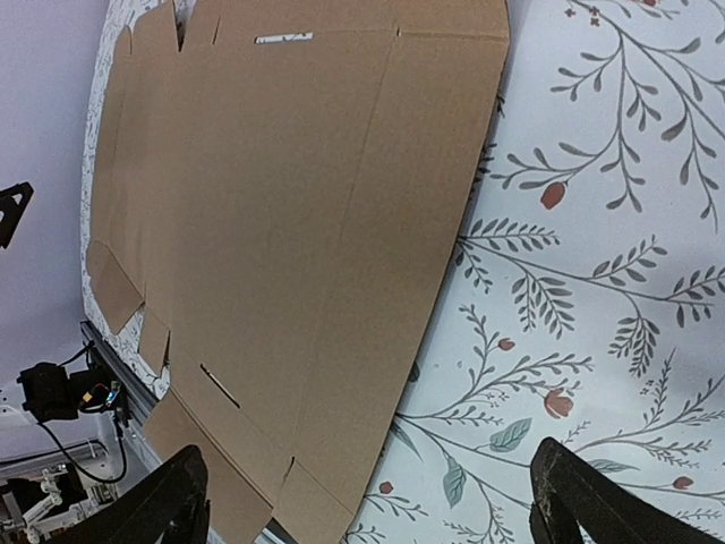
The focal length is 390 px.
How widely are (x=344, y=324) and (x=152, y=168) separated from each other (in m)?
0.282

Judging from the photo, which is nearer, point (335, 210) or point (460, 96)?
point (460, 96)

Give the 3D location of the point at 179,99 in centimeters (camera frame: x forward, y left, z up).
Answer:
(29.8, 16.6, 15.4)

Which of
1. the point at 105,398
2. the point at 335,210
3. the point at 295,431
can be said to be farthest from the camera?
the point at 105,398

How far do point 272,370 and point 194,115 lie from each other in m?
0.212

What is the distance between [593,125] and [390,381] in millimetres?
140

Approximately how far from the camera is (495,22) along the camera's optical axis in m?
0.131

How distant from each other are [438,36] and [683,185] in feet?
0.384

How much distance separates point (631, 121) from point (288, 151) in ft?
0.567

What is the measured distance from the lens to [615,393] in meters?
0.118

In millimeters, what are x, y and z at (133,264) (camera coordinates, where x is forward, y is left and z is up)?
(389, 264, 6)

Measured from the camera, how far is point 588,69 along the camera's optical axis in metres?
0.113

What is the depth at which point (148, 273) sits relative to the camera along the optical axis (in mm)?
357

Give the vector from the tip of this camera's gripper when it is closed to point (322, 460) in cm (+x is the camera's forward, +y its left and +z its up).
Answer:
(12.2, 2.7, -6.3)

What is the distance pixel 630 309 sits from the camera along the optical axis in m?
0.114

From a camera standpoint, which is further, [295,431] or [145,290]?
[145,290]

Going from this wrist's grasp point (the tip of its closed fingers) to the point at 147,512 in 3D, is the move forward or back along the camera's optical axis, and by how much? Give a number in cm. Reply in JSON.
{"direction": "back", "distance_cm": 3.1}

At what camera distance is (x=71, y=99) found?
0.555 m

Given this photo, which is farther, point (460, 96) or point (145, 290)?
point (145, 290)

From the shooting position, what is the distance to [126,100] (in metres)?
0.398

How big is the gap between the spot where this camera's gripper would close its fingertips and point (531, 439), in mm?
84

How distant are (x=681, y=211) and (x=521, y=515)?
0.467ft

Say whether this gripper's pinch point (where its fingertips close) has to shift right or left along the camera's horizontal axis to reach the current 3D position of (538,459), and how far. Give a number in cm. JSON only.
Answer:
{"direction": "right", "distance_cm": 4.7}

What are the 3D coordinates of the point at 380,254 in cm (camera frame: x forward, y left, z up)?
(17.6, -0.7, 0.7)

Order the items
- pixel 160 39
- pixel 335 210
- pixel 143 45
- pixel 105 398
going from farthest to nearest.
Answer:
pixel 105 398 > pixel 143 45 > pixel 160 39 > pixel 335 210

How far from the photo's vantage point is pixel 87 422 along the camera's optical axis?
676mm

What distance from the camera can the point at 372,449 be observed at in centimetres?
18.8
